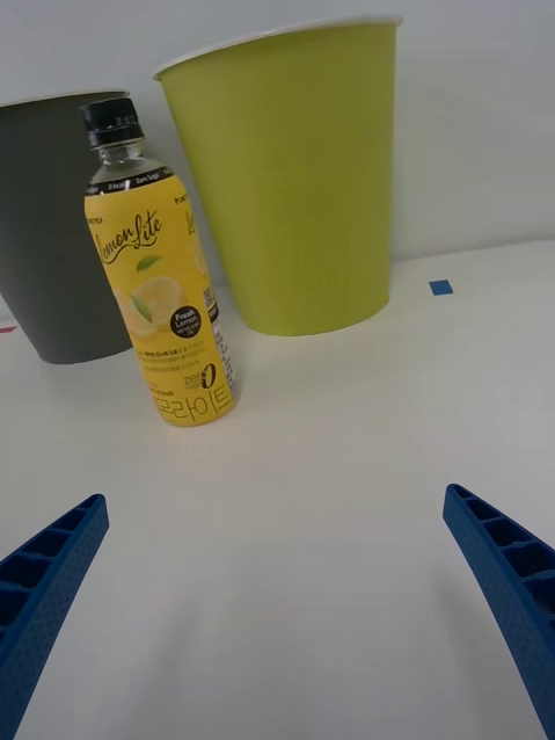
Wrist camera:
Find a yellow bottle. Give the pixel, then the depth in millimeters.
(x=162, y=307), 282 mm

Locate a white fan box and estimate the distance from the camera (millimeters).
white fan box not found

